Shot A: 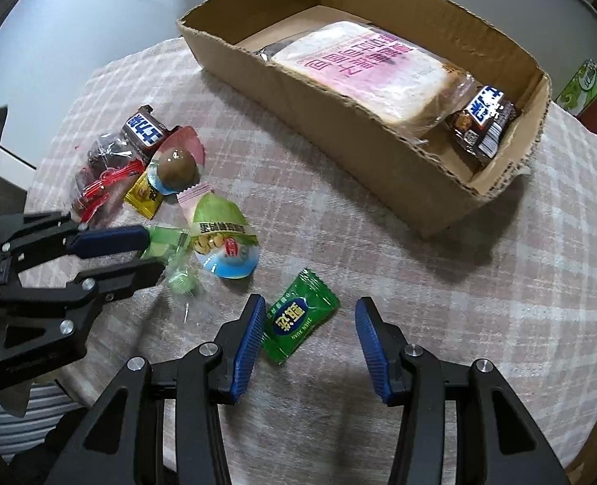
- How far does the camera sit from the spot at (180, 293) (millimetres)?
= 137
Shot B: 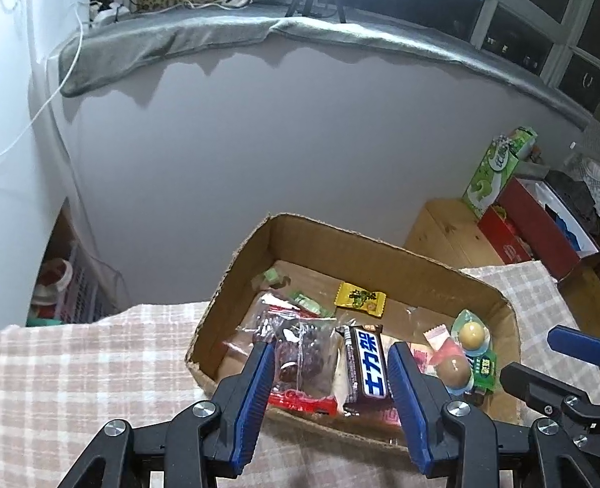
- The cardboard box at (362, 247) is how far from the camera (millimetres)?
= 287
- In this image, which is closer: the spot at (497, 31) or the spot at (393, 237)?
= spot at (393, 237)
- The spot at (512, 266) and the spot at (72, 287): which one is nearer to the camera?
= spot at (512, 266)
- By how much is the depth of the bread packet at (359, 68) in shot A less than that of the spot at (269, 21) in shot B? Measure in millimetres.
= 332
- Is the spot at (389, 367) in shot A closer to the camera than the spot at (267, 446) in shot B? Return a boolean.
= True
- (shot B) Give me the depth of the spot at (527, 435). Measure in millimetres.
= 58
